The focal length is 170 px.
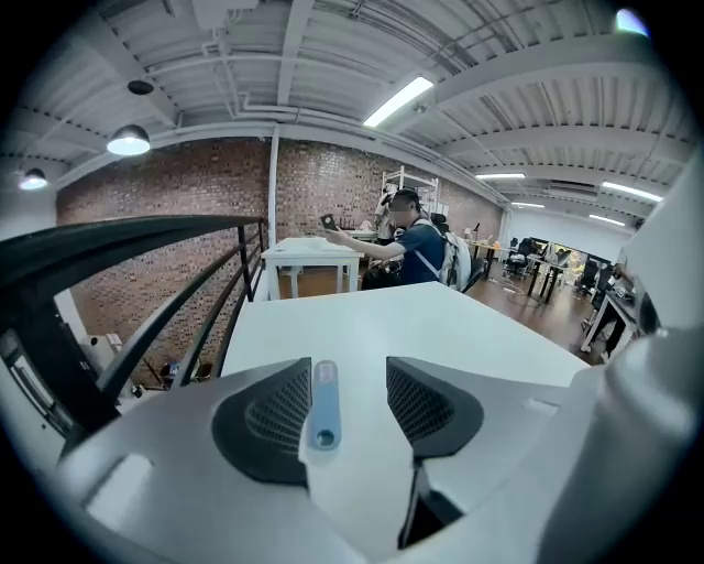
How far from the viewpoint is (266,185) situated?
2.26 metres

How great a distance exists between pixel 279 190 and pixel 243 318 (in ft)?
9.07

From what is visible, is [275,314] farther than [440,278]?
No

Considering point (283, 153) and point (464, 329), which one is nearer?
point (464, 329)

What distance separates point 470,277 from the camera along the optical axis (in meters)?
0.96

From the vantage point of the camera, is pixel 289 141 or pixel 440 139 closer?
pixel 289 141

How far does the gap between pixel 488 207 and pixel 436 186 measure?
12.252 feet

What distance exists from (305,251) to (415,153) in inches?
142.71

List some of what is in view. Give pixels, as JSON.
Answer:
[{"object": "knife", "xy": [325, 402]}]

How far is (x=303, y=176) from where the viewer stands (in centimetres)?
244.1

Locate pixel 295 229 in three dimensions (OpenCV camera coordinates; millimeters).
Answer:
(-999, -889, 2700)

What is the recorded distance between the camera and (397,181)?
285.4 centimetres

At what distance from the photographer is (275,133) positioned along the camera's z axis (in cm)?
190.5

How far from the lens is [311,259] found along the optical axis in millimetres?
902

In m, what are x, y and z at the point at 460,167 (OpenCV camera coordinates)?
(2.594, -2.758, 3.166)

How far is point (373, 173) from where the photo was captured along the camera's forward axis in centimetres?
289.2

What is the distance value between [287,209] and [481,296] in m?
3.49

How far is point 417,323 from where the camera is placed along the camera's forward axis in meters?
0.32
